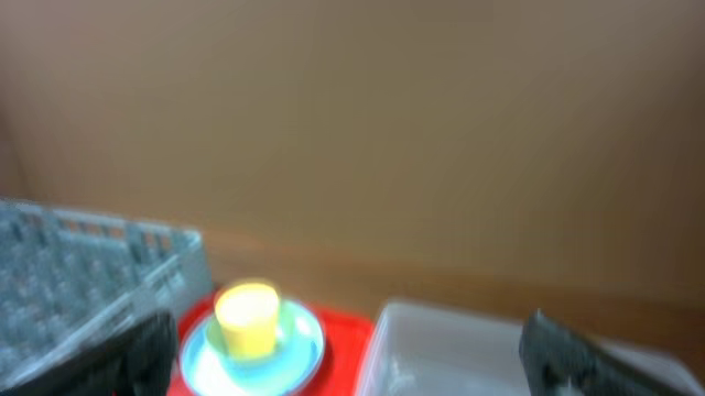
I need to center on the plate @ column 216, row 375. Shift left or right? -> left
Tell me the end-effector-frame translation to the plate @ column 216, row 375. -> 17.1 cm to the left, 32.3 cm down and 24.3 cm forward
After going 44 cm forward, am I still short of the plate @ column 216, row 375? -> no
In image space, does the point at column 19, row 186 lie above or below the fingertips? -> above
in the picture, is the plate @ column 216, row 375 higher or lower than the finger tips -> lower
